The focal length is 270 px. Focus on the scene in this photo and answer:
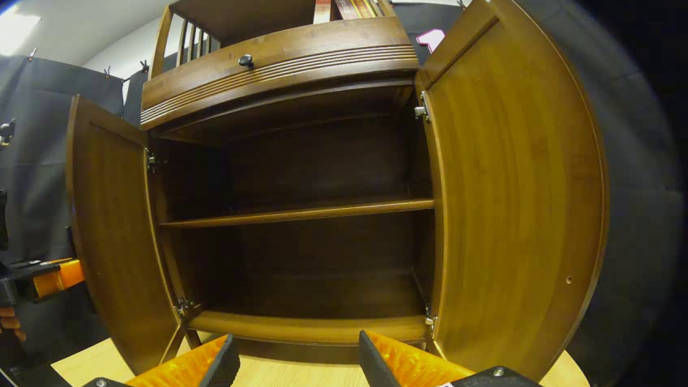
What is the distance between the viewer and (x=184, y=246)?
1.764ft

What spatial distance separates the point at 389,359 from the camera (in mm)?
107

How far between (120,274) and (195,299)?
0.309 m

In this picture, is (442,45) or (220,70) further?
(220,70)

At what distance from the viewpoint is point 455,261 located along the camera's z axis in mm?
325

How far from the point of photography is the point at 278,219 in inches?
16.94

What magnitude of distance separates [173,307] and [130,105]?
1.321m

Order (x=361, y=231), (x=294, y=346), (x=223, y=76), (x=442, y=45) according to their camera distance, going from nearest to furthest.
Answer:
1. (x=442, y=45)
2. (x=223, y=76)
3. (x=294, y=346)
4. (x=361, y=231)

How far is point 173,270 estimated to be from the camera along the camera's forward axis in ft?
1.551

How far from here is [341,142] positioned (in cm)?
78.9

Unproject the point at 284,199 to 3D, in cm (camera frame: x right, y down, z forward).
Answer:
(-18.8, 2.1, 81.0)

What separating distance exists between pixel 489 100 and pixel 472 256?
0.638 feet

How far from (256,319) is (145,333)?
27.5cm

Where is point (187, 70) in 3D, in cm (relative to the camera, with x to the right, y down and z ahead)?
(-31.4, -31.6, 42.4)

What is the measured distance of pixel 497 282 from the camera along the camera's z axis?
0.212m

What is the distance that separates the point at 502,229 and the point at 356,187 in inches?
23.38

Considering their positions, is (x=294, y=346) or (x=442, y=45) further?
(x=294, y=346)

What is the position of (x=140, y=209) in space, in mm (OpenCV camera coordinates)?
(-384, 26, 381)

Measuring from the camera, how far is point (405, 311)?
0.519 meters

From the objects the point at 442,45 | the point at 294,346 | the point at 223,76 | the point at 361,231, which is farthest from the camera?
the point at 361,231

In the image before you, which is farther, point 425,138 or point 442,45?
point 425,138

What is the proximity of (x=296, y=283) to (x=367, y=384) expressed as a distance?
1.478 ft

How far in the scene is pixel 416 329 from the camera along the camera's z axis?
0.435 metres
